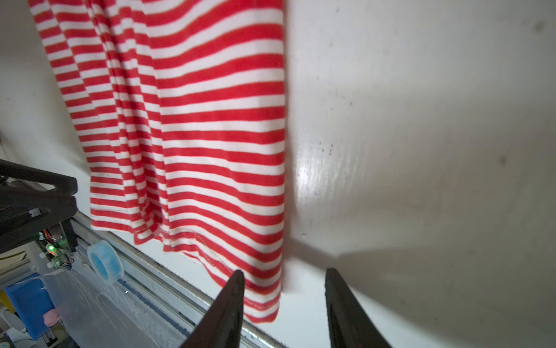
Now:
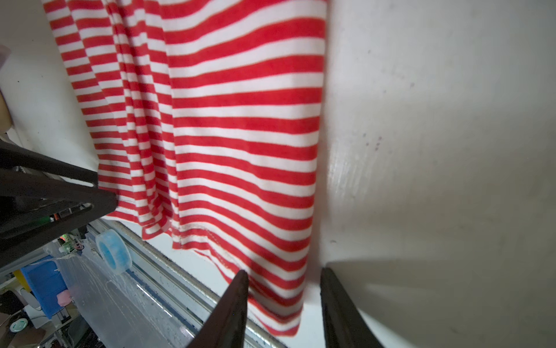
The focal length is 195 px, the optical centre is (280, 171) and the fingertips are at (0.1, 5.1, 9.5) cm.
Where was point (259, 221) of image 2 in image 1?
[240, 220]
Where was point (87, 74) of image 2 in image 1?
[75, 80]
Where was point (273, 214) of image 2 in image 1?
[251, 213]
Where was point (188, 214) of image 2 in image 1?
[177, 218]
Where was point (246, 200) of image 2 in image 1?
[228, 202]
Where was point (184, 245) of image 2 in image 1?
[175, 248]
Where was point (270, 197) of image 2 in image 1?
[248, 199]
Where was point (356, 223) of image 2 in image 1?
[321, 216]
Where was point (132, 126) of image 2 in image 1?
[122, 129]
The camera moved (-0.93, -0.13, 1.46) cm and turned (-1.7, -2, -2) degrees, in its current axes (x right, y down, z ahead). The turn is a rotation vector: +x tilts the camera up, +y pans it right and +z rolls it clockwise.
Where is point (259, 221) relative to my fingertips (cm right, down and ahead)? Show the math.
In image 1: (240, 220)
Lens distortion: small
With the camera's turn undone = (240, 220) rotated by (1.7, 2, 2) degrees = (246, 212)
Parallax in x = 246 - 259 = -13 px
Pixels from centre = 246 - 280 = -34 px
Depth = (focal length * move right - pixels from centre * move ahead) / parallax = (195 * (-0.93) - (-34) * 1.46) / (-13) = (-181.35 - (-49.64)) / (-13) = -131.71 / (-13) = 10.1 cm
Right of the camera: about -1.1 cm
Down from the camera: about 2.4 cm
Offset = (right, down, depth) - fingertips = (-1.1, 2.4, 10.1) - (0.1, 5.1, 9.5) = (-1.2, -2.7, 0.6) cm
Would closing now pinch that exact spot? no
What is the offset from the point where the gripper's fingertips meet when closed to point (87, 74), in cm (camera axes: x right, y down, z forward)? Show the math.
In image 1: (75, 80)
Lens distortion: small
With the camera's turn undone = (75, 80) rotated by (1.7, 2, 2) degrees = (89, 69)
Parallax in y = 69 - 74 = -5 px, too small to triangulate
Depth by eye: about 14.1 cm
Right of the camera: about -14.1 cm
Down from the camera: about -6.6 cm
Offset = (right, down, depth) - fingertips = (-14.1, -6.6, 14.1) - (0.1, 5.1, 9.5) = (-14.2, -11.7, 4.6) cm
Would closing now pinch that exact spot? no
